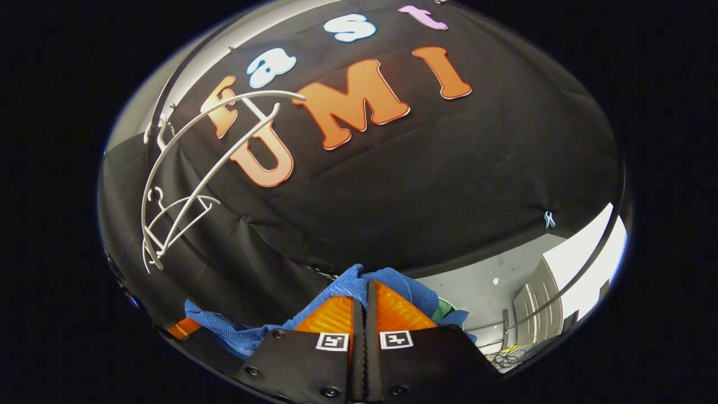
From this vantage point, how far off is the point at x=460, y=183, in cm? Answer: Its depth is about 71.4 cm.
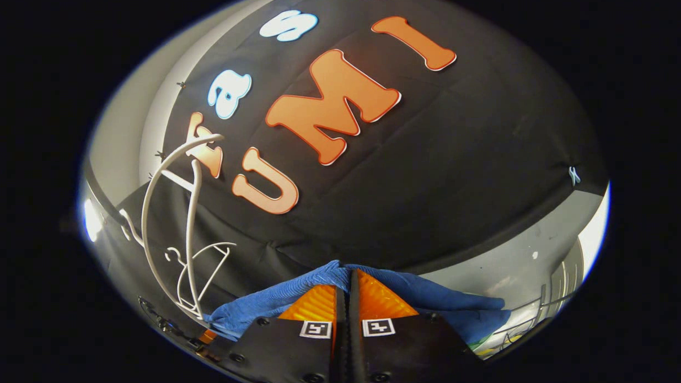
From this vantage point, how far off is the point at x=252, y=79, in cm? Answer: Its depth is about 47.0 cm.
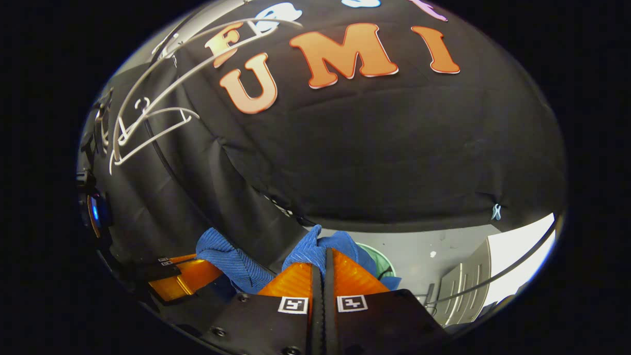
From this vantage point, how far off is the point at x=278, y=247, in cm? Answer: Its depth is about 118.3 cm.
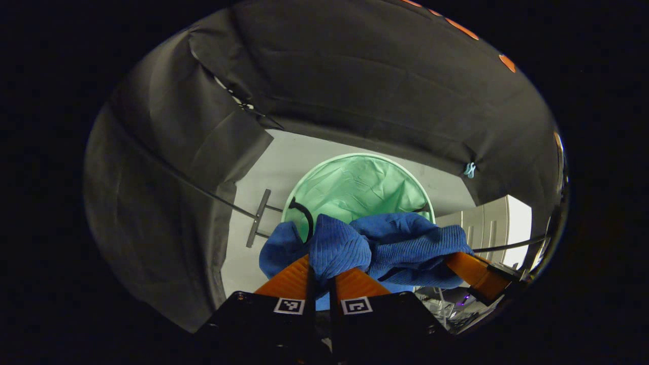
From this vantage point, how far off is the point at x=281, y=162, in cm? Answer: Its depth is about 84.4 cm.
